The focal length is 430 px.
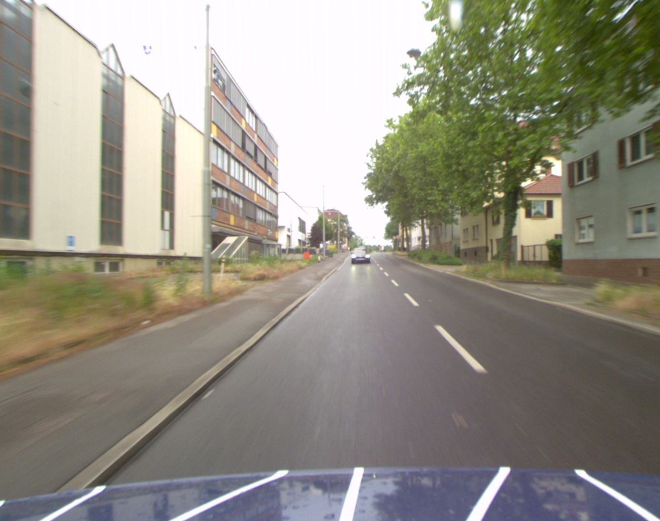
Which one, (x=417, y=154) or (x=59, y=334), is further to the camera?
(x=417, y=154)

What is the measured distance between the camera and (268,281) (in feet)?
67.2

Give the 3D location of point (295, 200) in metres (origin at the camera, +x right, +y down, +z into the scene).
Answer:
(-5.63, -10.26, 74.09)

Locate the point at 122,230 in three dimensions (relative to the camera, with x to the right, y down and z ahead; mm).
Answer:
(-9926, -1445, 21655)

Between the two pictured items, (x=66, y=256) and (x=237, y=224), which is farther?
(x=237, y=224)

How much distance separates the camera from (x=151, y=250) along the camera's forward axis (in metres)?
24.3

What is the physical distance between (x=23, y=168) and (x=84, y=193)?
311 cm

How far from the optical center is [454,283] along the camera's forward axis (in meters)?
18.2

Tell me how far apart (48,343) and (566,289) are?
15.5 m

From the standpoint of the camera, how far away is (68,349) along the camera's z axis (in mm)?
6628

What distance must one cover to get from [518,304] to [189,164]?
24283 mm

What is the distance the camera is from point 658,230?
16017mm

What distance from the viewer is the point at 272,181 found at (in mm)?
55876

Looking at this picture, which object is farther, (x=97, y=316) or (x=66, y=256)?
(x=66, y=256)

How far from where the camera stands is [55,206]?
17.0m

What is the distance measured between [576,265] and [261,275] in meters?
16.8

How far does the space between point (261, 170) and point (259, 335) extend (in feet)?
142

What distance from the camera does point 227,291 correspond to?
1373cm

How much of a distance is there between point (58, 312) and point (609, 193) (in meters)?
21.6

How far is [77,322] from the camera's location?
745cm

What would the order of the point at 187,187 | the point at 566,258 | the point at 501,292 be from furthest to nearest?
the point at 187,187
the point at 566,258
the point at 501,292

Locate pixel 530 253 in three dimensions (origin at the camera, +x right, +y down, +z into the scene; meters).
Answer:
(15.23, -0.56, 31.53)

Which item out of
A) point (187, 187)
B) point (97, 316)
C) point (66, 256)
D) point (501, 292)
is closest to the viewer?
point (97, 316)
